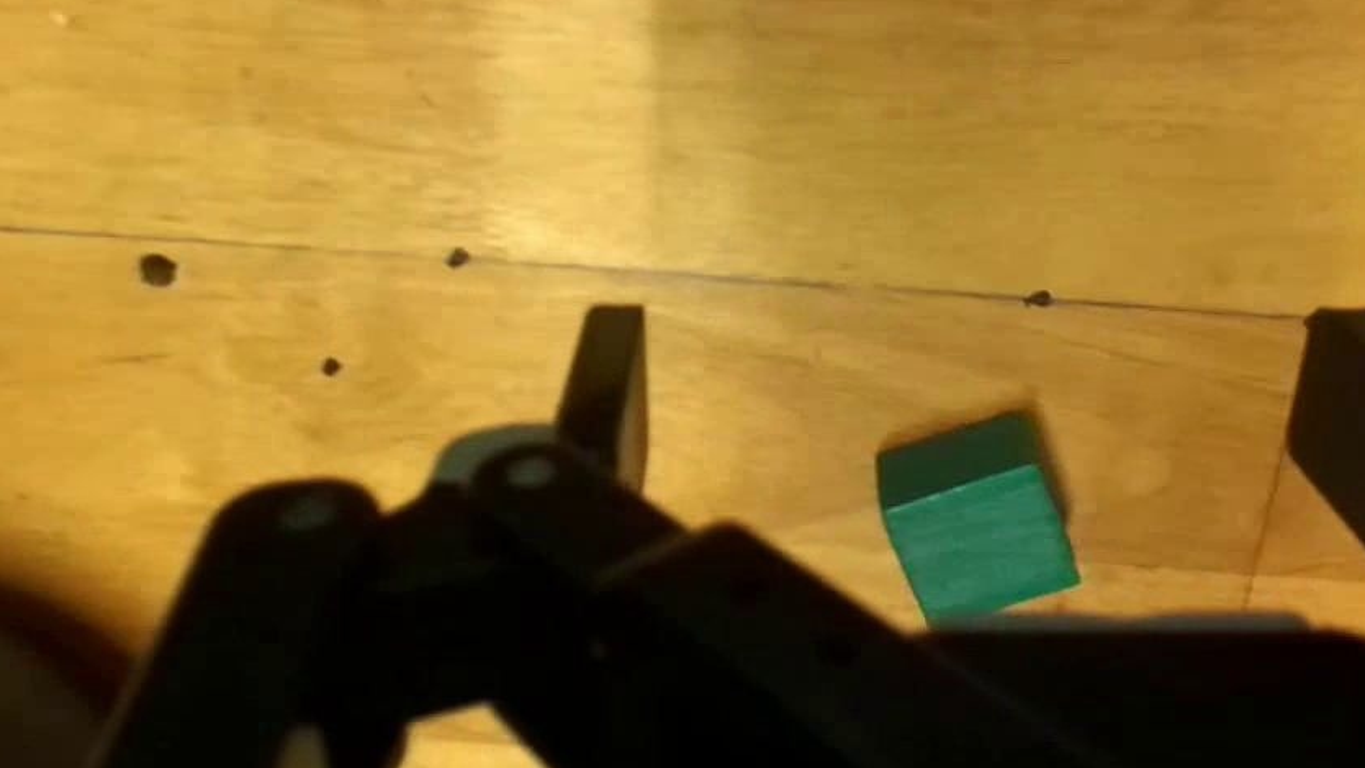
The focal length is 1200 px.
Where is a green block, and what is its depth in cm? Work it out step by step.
Position in the image: (986, 528)
Edge pixels: (890, 542), (1062, 493)
Apparent size = √((1062 − 890)² + (542 − 493)²) = 179 px
Physical size ≈ 4.7 cm
Depth = focal length × physical size ÷ apparent size = 1200 × 4.7 ÷ 179 = 31.5 cm
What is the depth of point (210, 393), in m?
0.345
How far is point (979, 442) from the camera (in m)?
0.326
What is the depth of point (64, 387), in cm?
34.7
